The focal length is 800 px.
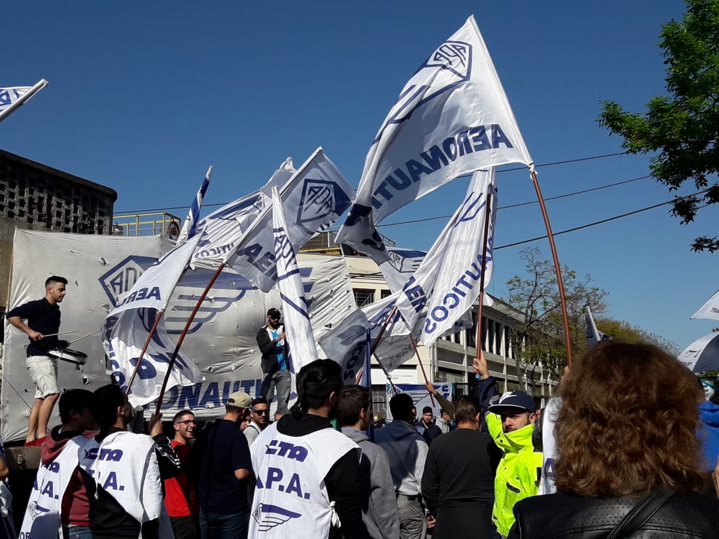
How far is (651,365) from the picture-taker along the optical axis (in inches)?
79.9

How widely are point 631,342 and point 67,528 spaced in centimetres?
387

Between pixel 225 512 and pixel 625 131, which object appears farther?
pixel 625 131

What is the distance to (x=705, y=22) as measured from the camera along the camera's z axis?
13.2 meters

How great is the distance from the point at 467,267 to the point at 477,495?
2.89m

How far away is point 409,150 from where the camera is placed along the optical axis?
730cm

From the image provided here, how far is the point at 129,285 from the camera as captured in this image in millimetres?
10859

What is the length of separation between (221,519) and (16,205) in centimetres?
626

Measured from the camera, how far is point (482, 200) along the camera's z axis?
845 centimetres

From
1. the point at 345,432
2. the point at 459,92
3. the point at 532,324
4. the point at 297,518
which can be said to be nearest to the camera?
the point at 297,518

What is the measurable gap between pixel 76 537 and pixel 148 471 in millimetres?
708

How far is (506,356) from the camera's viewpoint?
196 feet

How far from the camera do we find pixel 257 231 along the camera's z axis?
8.16 m

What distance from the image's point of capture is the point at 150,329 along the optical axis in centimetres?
833

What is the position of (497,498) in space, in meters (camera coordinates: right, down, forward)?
(0.84, 1.39, 4.85)

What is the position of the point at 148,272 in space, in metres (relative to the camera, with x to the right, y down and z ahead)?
(-2.12, 0.03, 8.01)

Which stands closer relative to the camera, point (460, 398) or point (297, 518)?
point (297, 518)

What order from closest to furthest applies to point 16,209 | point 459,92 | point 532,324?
point 459,92
point 16,209
point 532,324

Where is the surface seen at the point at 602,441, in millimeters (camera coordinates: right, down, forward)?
(605, 426, 1979)

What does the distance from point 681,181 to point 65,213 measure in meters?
9.89

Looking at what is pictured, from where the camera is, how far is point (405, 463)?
6.51 meters

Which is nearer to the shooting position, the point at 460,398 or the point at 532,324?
the point at 460,398

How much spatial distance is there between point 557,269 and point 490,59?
2443 millimetres
